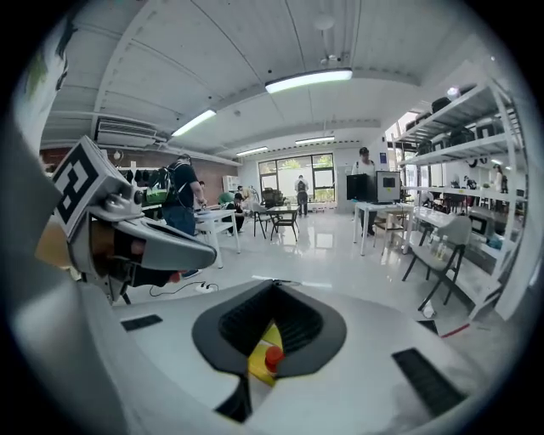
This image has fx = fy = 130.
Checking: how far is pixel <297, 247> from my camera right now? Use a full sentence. The estimated depth of pixel <297, 247> from the camera is 2350mm.
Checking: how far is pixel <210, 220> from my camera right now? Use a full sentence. The estimated depth of pixel <210, 220> from the camera is 1682mm.
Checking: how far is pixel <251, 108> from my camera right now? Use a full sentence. The estimated depth of pixel <251, 108> from the camera is 2291mm.
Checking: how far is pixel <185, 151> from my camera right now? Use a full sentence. The estimated depth of pixel <185, 151> from the camera is 3254mm.
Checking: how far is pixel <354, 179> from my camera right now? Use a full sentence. The estimated depth of pixel <354, 179> from the camera is 2030mm.
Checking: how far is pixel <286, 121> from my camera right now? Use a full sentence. The estimated depth of pixel <286, 121> from the camera is 2962mm.
